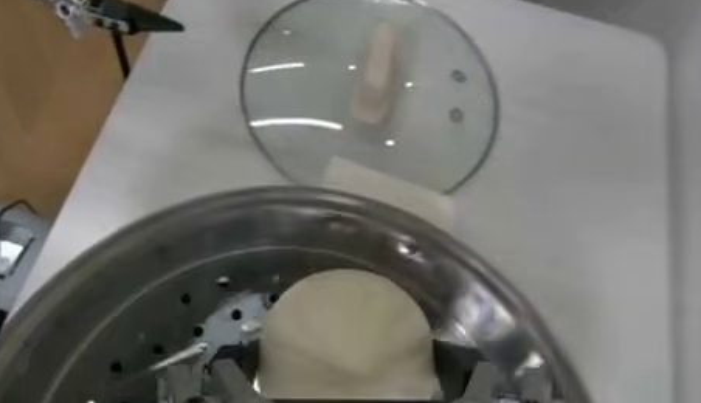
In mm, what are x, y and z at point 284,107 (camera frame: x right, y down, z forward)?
(-72, -101, 552)

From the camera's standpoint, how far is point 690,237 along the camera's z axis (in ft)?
1.78

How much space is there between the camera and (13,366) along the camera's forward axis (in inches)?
8.90

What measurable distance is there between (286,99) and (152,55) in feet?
0.52

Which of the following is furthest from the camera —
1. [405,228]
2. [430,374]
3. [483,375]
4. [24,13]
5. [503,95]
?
[24,13]

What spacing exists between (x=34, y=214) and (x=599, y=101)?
106.8 centimetres

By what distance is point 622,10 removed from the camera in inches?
34.83

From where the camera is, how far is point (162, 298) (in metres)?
0.30

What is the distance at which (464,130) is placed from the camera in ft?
1.85

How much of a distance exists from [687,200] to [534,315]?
42.5cm

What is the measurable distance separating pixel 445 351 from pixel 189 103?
1.378 ft

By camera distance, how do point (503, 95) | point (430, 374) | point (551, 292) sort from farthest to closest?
point (503, 95) > point (551, 292) > point (430, 374)

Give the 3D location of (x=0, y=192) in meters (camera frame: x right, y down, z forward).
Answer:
(-0.933, -0.024, 1.298)

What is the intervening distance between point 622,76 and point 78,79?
1.42 m

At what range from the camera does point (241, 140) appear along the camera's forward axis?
53.0 cm

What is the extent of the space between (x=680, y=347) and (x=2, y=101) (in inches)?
65.29

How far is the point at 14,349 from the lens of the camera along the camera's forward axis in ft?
0.73

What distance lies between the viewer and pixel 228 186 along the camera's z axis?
0.51m

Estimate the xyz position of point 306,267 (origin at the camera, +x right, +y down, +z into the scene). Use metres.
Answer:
(-0.029, 0.043, 0.326)

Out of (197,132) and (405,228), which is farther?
(197,132)

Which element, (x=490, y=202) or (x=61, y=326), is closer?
(x=61, y=326)

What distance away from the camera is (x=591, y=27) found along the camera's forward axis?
666 millimetres

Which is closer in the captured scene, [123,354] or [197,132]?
[123,354]
